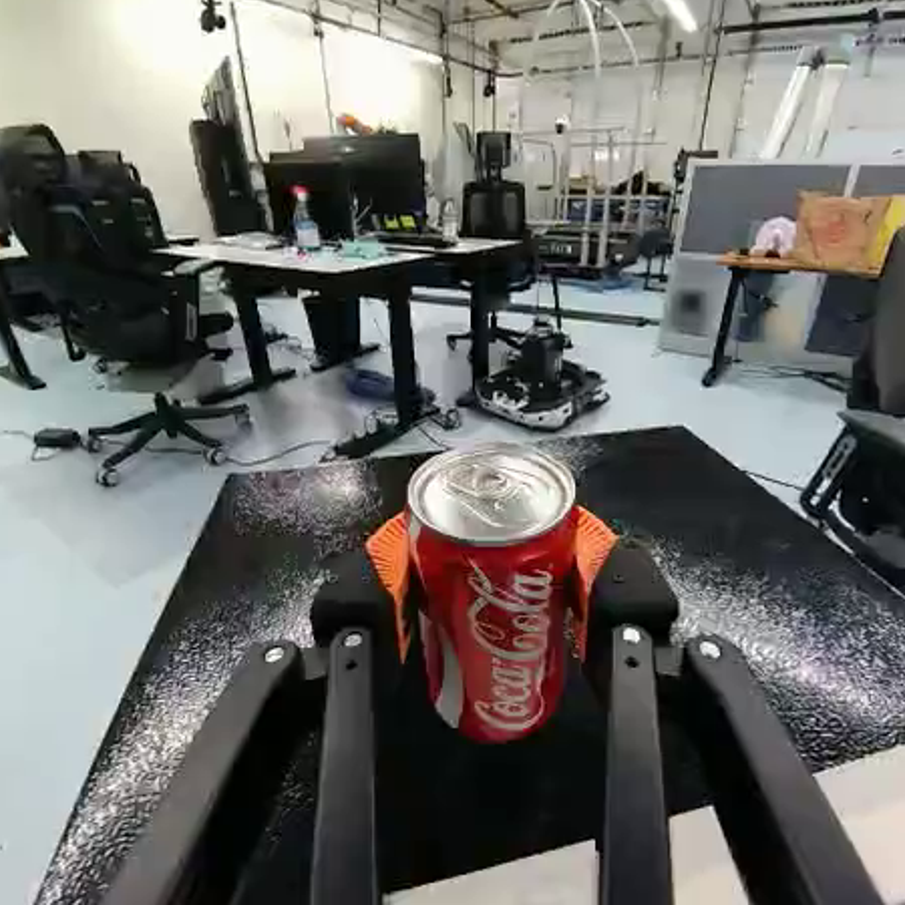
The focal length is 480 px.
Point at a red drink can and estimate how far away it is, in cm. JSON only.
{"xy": [489, 511], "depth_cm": 15.2}
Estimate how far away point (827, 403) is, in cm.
265.5
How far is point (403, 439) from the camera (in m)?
2.213
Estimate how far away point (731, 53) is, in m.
5.967
